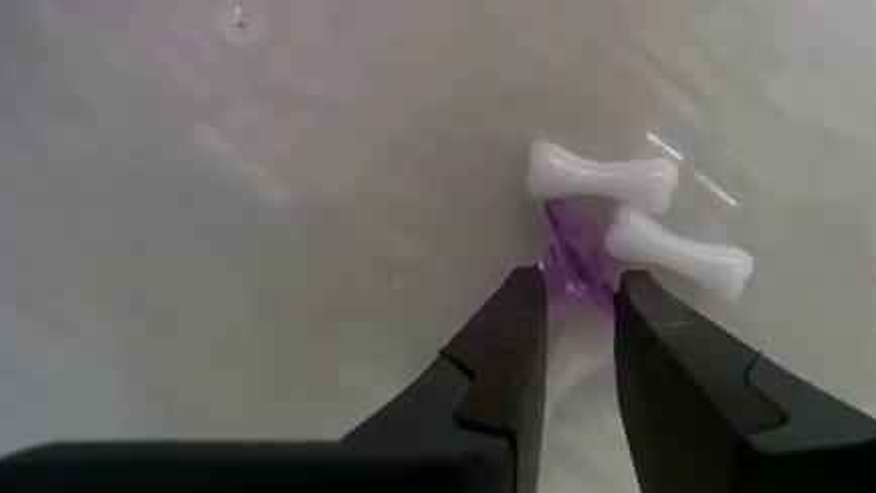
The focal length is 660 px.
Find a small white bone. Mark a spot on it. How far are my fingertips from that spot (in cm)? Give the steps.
Where the fingertips would meet: at (593, 307), depth ≈ 10.9 cm
Small white bone: at (638, 180), depth ≈ 11.5 cm
Forward = object depth − fingertip depth = 11.5 − 10.9 = 0.6 cm
Right of the fingertips ≈ 0.9 cm
Down from the fingertips ≈ -2.1 cm
Total distance = √(forward² + right² + down²) = √(0.6² + 0.9² + (-2.1)²) = 2.4 cm
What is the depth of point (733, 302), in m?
0.12
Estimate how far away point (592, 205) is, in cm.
11.5
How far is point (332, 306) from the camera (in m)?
0.12
